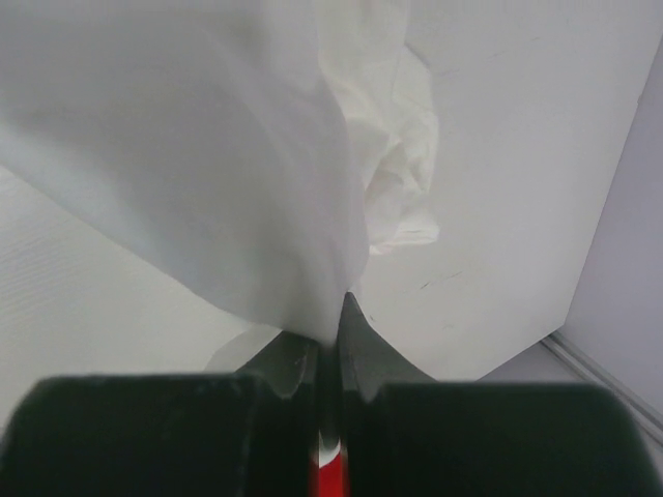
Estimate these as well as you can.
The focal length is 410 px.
| pixel (502, 281) distance from viewpoint | 51.1 cm |
| extra camera distance pixel (346, 107) compared to pixel (511, 469) | 23.6 cm |
| pixel (315, 71) / pixel (502, 281) distance | 38.4 cm |
| pixel (593, 416) depth estimate | 3.1 cm |
| greater camera distance (pixel (315, 71), pixel (52, 372)) | pixel (52, 372) |
| pixel (392, 51) z-depth | 25.7 cm |
